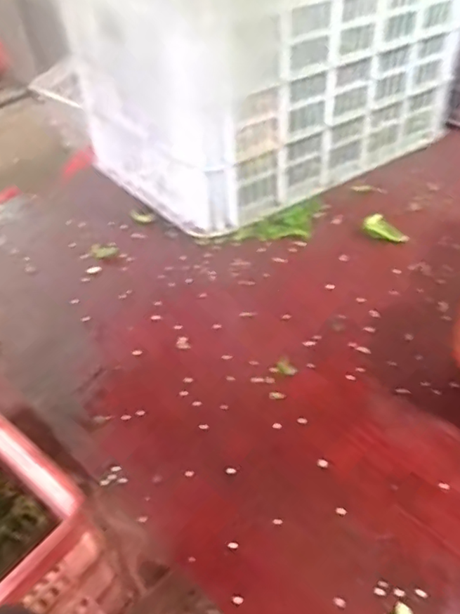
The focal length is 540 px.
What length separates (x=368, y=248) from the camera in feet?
2.27

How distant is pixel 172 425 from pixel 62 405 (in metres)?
0.11

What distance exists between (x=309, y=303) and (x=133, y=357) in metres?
0.20

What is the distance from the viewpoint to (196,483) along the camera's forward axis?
17.17 inches

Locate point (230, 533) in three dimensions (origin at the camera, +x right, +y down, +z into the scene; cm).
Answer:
(0.0, 17.3, 40.3)

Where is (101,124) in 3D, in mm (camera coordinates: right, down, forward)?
(-199, -282, 850)

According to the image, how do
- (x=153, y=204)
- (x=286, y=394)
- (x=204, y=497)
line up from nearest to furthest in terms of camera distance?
(x=204, y=497), (x=286, y=394), (x=153, y=204)

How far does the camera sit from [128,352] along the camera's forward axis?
0.56 metres

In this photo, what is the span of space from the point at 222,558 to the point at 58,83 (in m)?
1.74

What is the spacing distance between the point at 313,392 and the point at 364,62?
1.640 ft

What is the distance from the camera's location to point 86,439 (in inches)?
18.55

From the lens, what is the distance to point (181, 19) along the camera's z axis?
57.9 centimetres

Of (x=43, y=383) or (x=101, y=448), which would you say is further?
(x=43, y=383)

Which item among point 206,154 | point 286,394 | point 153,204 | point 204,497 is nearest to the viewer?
point 204,497

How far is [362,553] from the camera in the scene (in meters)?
0.39

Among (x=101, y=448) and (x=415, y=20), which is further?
(x=415, y=20)

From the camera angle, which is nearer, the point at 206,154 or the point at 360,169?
the point at 206,154

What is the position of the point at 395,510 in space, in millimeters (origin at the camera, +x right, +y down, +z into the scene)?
(128, 158, 410)

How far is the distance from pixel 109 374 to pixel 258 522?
0.705 ft

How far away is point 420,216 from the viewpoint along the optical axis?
74.2 centimetres

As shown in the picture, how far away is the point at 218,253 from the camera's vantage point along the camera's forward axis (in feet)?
2.25

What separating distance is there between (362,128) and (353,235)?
195 millimetres

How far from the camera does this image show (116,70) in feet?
2.36
